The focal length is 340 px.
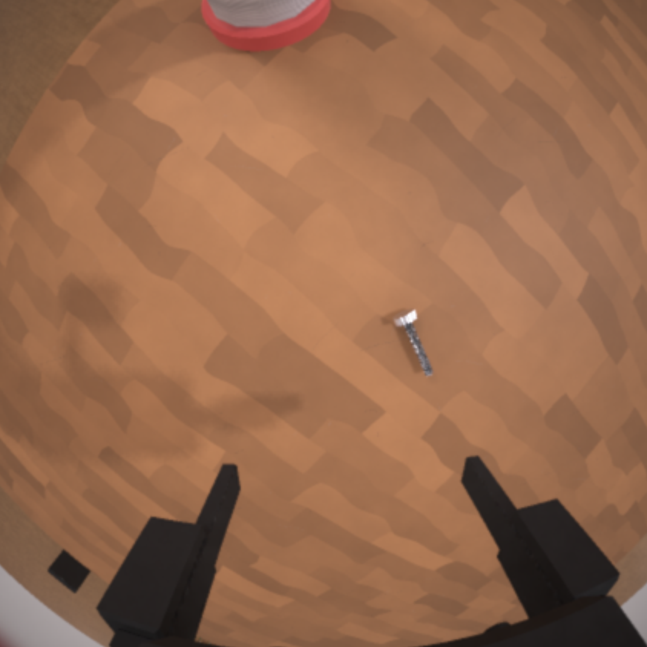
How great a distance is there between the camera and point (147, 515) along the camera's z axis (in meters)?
0.250

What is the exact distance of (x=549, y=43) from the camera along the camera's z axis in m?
0.159

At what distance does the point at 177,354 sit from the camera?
21.6 centimetres

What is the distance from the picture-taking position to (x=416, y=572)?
10.07 inches

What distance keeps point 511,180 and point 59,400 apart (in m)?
0.396

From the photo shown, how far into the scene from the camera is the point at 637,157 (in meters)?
0.174

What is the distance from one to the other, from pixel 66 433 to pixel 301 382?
0.755ft

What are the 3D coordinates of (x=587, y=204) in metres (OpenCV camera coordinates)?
(0.197, -0.088, 0.186)

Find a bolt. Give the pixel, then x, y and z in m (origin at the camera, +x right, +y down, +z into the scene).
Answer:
[414,341], at (0.056, 0.011, 0.200)

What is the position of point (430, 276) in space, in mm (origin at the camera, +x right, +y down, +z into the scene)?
(66, -29, 201)

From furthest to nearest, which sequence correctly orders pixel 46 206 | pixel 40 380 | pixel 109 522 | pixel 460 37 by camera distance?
pixel 109 522
pixel 40 380
pixel 46 206
pixel 460 37

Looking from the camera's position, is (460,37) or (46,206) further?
(46,206)

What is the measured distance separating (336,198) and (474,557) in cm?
34.0

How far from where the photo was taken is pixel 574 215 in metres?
0.189

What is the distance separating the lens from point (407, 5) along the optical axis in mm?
161

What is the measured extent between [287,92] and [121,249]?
153mm

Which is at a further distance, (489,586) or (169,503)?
(489,586)

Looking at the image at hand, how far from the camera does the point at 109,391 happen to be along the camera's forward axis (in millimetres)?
224
